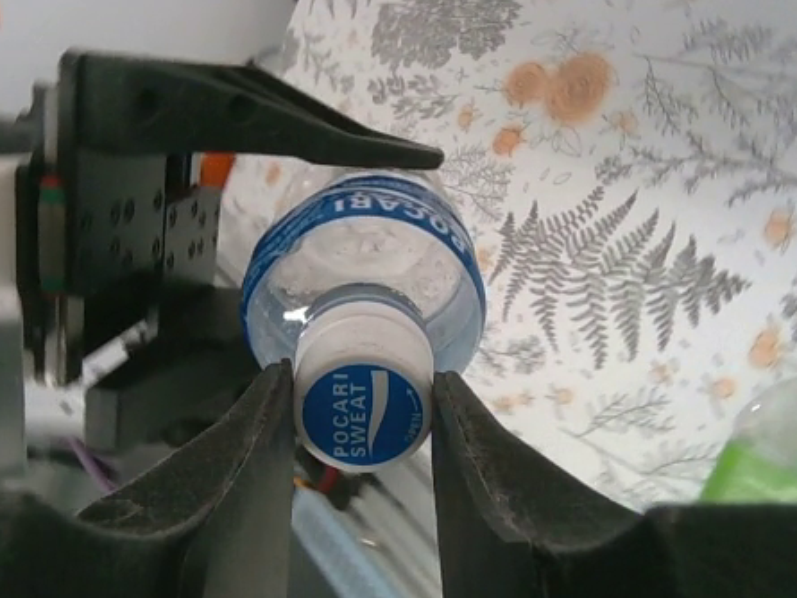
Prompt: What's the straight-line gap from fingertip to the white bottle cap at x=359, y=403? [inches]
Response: 0.5 inches

